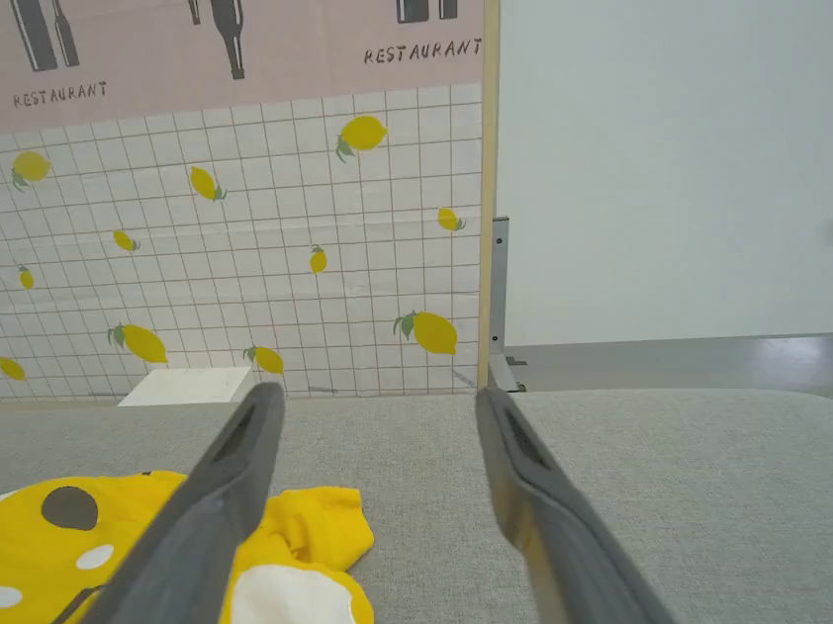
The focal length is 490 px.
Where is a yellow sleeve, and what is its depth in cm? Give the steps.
Pixel: (317, 520)
Edges: (279, 534), (367, 524)
Apparent span = sqrt((367 - 279)**2 + (534 - 524)**2) = 89 px
Actual span ~ 5.2 cm
Distance = focal length * actual span / apparent span = 490 * 5.2 / 89 = 28.6 cm
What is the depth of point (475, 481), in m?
0.324
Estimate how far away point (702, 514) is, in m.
0.281
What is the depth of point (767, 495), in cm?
29.1
